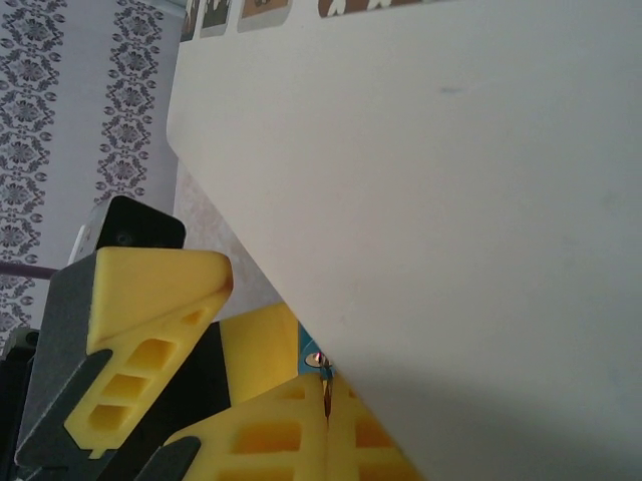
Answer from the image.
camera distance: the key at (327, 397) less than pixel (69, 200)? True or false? true
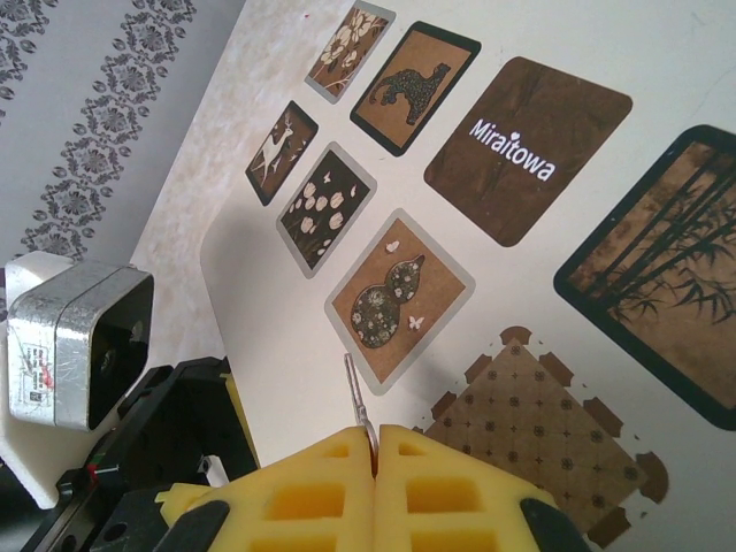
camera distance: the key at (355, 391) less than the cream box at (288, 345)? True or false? true
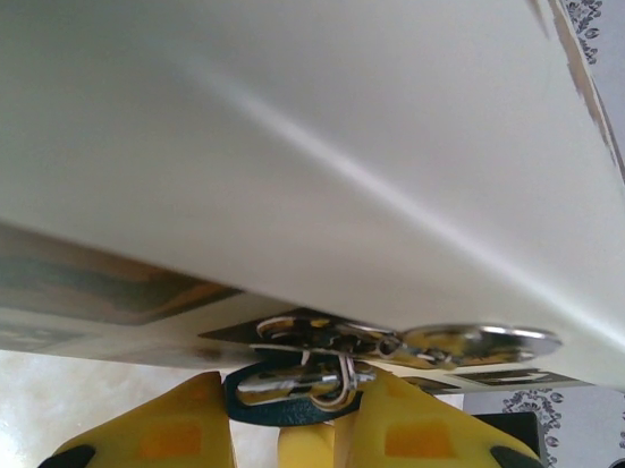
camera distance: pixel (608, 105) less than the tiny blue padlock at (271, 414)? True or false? false
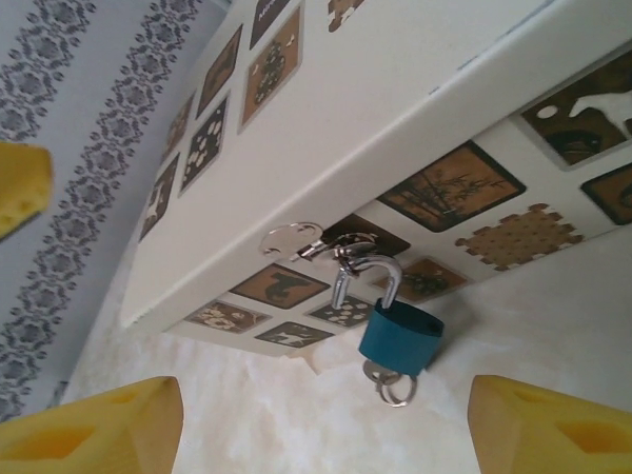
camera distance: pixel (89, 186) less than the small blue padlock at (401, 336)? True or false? false
